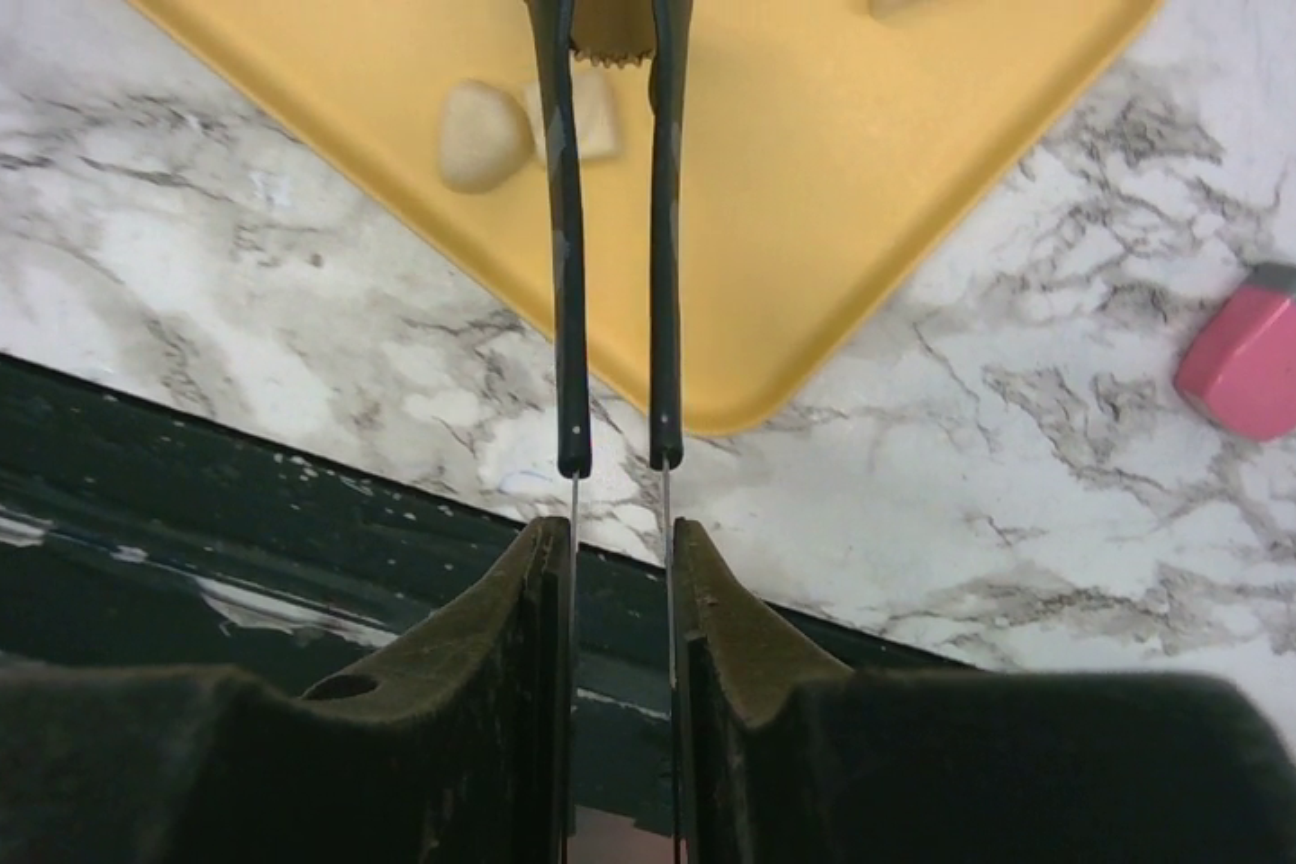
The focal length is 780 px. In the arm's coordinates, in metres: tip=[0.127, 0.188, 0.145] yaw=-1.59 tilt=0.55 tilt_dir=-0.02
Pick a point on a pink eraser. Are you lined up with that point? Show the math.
Pink eraser: at (1289, 337)
Spot straight below the gripper: (636, 370)
Offset right in the image ≈ 0.216 m
Offset up in the image ≈ 0.014 m
Image right, in the arm's axes = (cos(yaw), sin(yaw)) = (cos(-1.59), sin(-1.59)) = (-0.019, -1.000)
Image up, in the arm's axes = (-sin(yaw), cos(yaw)) = (1.000, -0.019)
Move = offset right · image right + offset up · image up = 0.216 · (-0.019, -1.000) + 0.014 · (1.000, -0.019) = (0.010, -0.216) m
New position = tip + move = (0.127, 0.188) + (0.010, -0.216) = (0.137, -0.028) m
Length of the move = √(0.010² + (-0.216)²) = 0.216 m
Lined up (within 0.02 m)? 0.216 ≥ 0.02, so no
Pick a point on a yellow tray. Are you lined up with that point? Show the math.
Yellow tray: at (861, 121)
Spot straight below the gripper: (636, 370)
Offset right in the image ≈ 0.072 m
Offset up in the image ≈ 0.081 m
Image right, in the arm's axes = (cos(yaw), sin(yaw)) = (cos(-1.59), sin(-1.59)) = (-0.019, -1.000)
Image up, in the arm's axes = (-sin(yaw), cos(yaw)) = (1.000, -0.019)
Move = offset right · image right + offset up · image up = 0.072 · (-0.019, -1.000) + 0.081 · (1.000, -0.019) = (0.080, -0.074) m
New position = tip + move = (0.127, 0.188) + (0.080, -0.074) = (0.207, 0.114) m
Length of the move = √(0.080² + (-0.074)²) = 0.109 m
Lined up (within 0.02 m)? 0.109 ≥ 0.02, so no
